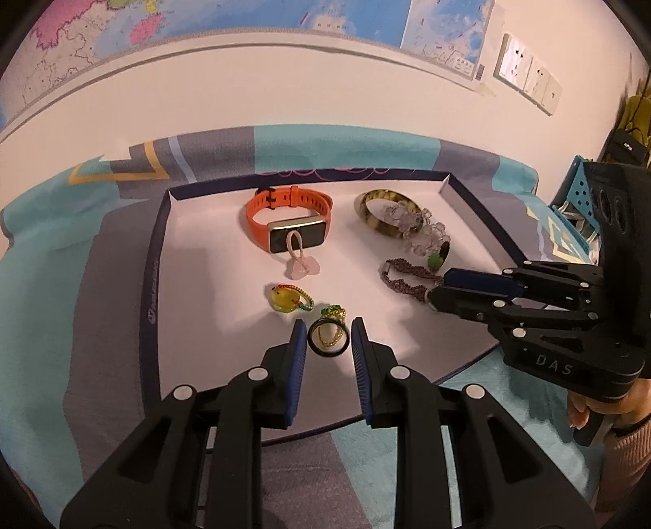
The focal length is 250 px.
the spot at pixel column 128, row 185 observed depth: 20.6 centimeters
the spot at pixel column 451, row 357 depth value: 14.6 centimeters
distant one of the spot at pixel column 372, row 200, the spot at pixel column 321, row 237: the spot at pixel column 372, row 200
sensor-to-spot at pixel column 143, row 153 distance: 19.2 centimeters
